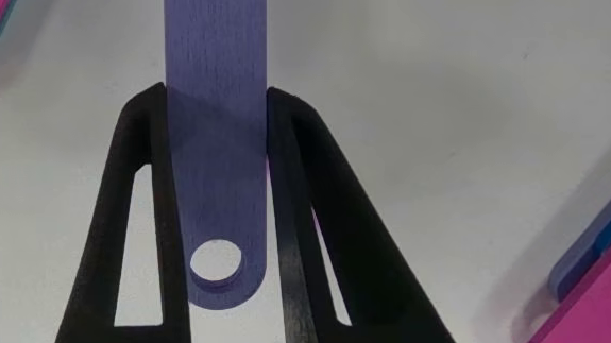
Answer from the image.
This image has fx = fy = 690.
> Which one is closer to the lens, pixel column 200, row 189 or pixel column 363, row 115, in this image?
Pixel column 200, row 189.
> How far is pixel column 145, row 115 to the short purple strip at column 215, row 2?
0.9 inches.
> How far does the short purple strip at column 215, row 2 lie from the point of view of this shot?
4.7 inches.
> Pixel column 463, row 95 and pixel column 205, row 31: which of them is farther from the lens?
Pixel column 463, row 95.
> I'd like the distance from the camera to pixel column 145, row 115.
4.5 inches.
